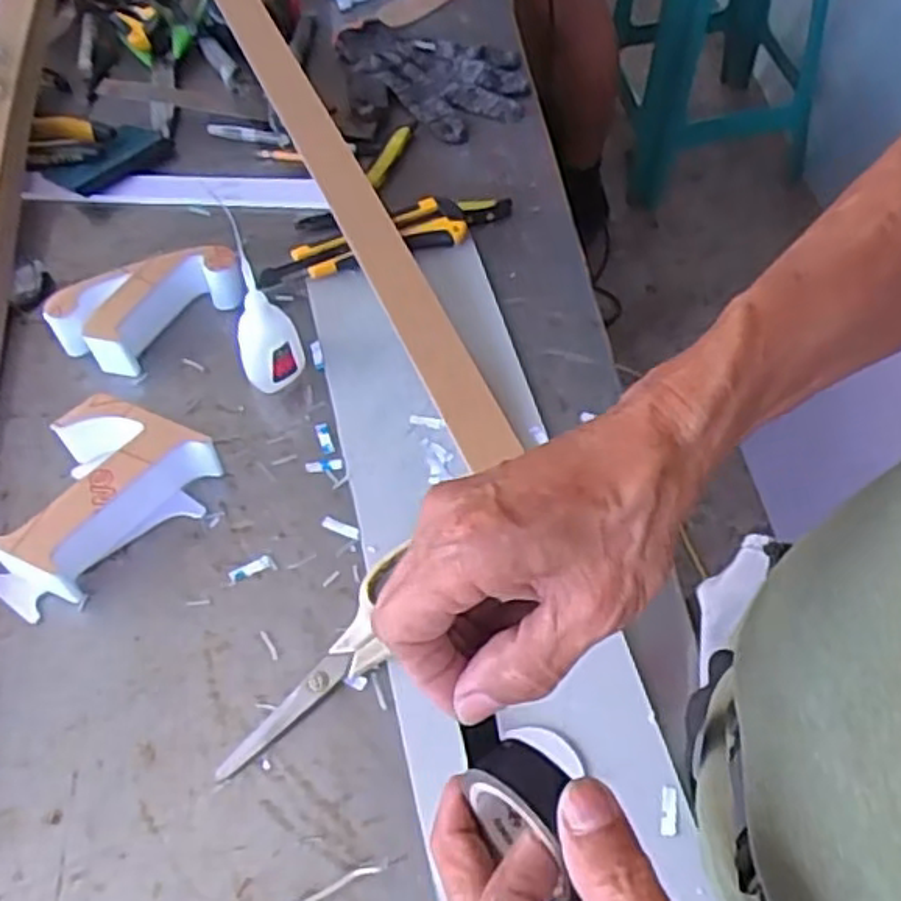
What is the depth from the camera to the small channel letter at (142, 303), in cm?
65.8
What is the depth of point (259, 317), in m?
0.576
